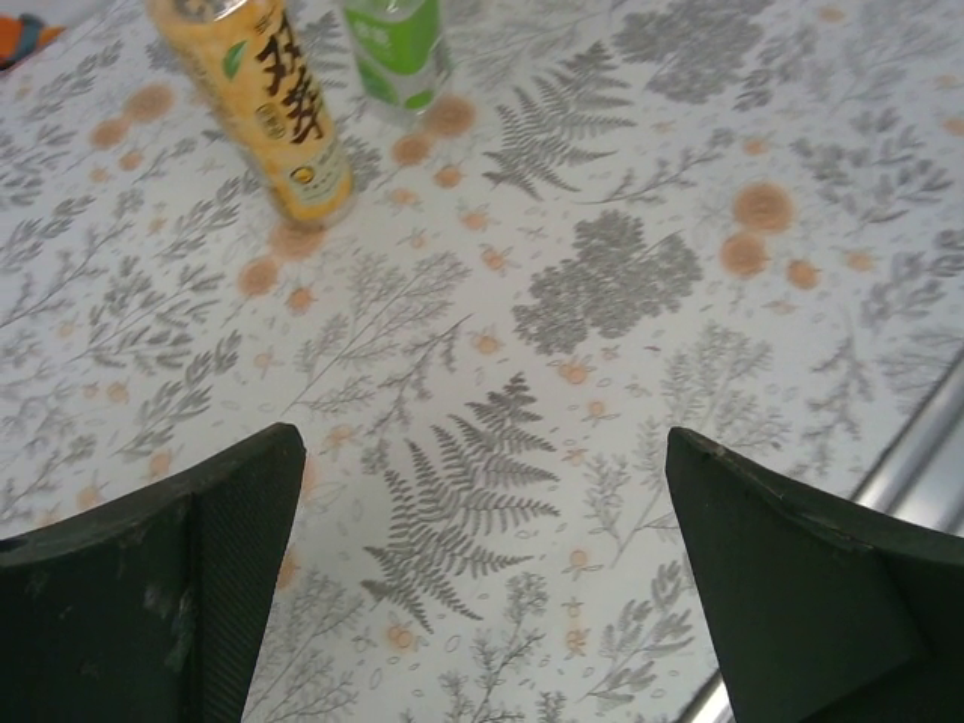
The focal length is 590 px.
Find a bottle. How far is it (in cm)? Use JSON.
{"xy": [238, 48], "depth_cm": 28.4}
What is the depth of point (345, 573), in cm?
34.0
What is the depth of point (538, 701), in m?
0.309
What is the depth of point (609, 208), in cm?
41.2
